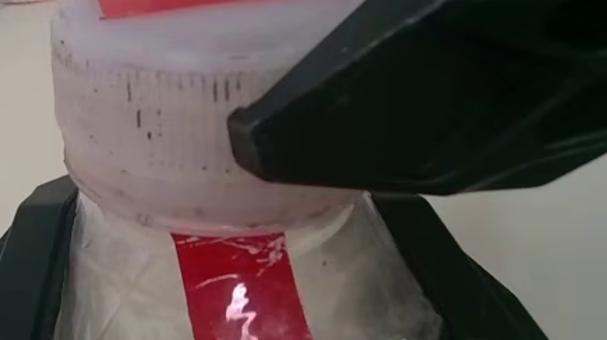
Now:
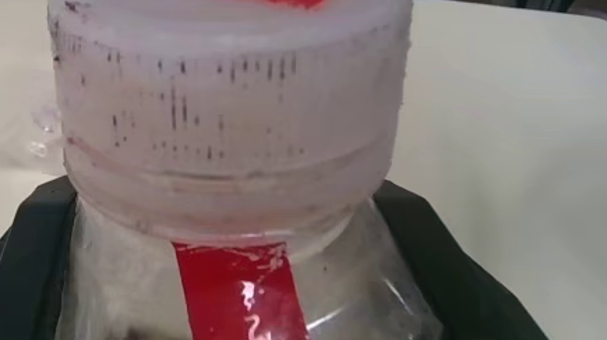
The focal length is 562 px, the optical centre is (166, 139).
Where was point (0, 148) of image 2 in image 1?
hidden
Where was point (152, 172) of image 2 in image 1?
moved
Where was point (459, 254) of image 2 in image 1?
on the gripper
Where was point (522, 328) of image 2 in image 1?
on the gripper
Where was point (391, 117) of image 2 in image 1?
moved
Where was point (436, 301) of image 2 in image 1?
on the gripper
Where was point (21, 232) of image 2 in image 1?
on the gripper
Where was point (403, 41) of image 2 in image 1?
moved
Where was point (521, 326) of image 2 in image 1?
on the gripper
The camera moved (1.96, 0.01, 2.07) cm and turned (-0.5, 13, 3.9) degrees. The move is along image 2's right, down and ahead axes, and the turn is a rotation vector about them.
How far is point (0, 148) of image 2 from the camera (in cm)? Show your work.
Match in image 1: hidden, so can't triangulate
Depth by eye ≈ 36.3 cm
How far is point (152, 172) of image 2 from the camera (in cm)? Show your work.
Match in image 1: it moved, so can't triangulate
Depth by eye ≈ 5.8 cm
